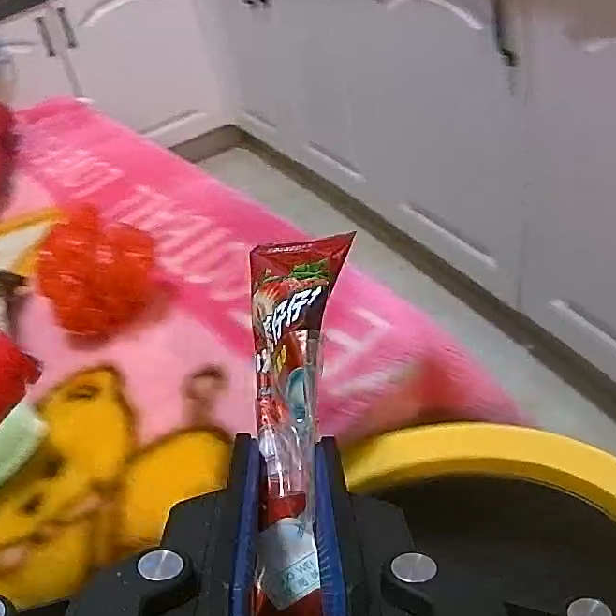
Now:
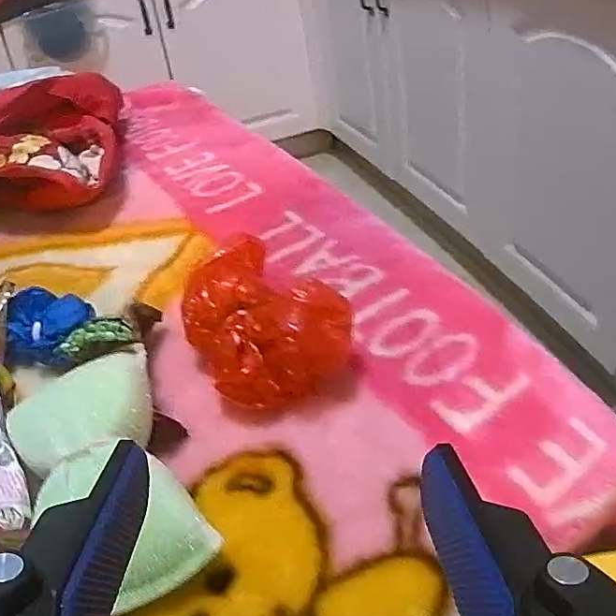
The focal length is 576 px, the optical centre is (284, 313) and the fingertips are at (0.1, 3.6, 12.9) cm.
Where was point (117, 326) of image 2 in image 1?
out of view
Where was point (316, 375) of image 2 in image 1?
[136, 302]
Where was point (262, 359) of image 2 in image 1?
[84, 291]
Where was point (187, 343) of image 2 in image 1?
[43, 296]
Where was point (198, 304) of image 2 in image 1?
[41, 261]
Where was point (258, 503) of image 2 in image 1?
[87, 406]
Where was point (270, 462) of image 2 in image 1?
[98, 375]
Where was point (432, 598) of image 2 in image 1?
[219, 461]
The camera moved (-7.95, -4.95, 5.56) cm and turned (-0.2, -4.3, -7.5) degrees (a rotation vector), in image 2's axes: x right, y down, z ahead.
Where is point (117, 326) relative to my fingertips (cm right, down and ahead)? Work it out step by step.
In image 1: out of view, so can't triangulate
Depth by eye ≈ 29.4 cm
Right of the camera ≈ -8.8 cm
Down from the camera ≈ 0.7 cm
Offset = (right, down, depth) − fingertips = (-8.8, 0.7, 29.4) − (0.1, 3.6, 12.9) = (-8.9, -2.9, 16.5) cm
Is that point where the fingertips would close? no
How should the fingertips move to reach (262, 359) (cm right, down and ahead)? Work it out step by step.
In image 1: (84, 291)
Lens distortion: too large to triangulate
Depth by eye ≈ 27.8 cm
Right of the camera = (x − centre x) × depth ÷ focal length = (262 − 284) × 27.8 ÷ 576 = -1.1 cm
Down from the camera = (y − centre y) × depth ÷ focal length = (359 − 313) × 27.8 ÷ 576 = 2.2 cm
Offset = (right, down, depth) − fingertips = (-1.1, 2.2, 27.8) − (0.1, 3.6, 12.9) = (-1.2, -1.4, 14.9) cm
Is that point where the fingertips would close? no
